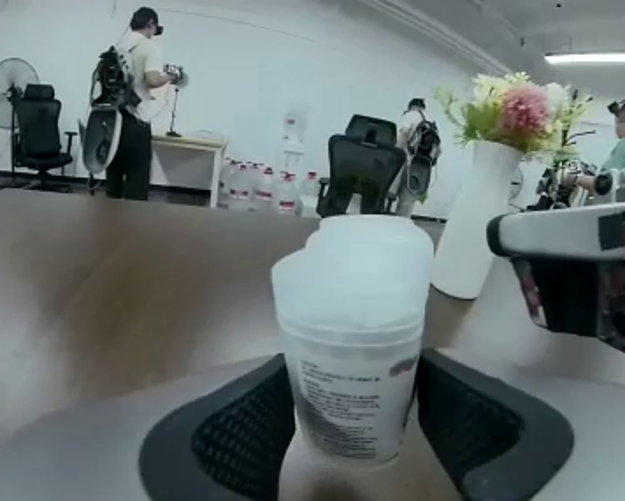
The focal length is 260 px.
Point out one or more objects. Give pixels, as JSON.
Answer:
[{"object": "container", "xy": [350, 373]}, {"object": "translucent lid", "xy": [353, 255]}]

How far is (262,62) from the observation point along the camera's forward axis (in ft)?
8.317

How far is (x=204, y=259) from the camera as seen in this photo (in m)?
0.369

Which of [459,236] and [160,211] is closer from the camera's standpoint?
[459,236]

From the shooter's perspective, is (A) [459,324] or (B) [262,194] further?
(B) [262,194]

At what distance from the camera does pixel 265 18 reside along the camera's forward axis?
233.0 centimetres

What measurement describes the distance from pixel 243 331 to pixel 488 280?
45.7 centimetres

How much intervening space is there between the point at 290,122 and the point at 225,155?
2.731 feet

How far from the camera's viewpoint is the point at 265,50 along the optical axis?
2488 mm

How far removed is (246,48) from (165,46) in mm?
882

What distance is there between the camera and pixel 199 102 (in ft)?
8.388

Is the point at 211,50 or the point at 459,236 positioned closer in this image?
the point at 459,236

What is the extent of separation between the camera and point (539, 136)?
0.228 meters

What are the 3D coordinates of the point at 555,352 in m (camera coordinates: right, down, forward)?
(0.317, 0.147, 0.260)

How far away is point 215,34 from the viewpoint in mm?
2295

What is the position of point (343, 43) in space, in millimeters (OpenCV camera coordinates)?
(304, -2484, 2622)

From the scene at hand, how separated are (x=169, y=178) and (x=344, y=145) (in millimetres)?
2260

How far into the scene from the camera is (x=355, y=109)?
9.792ft
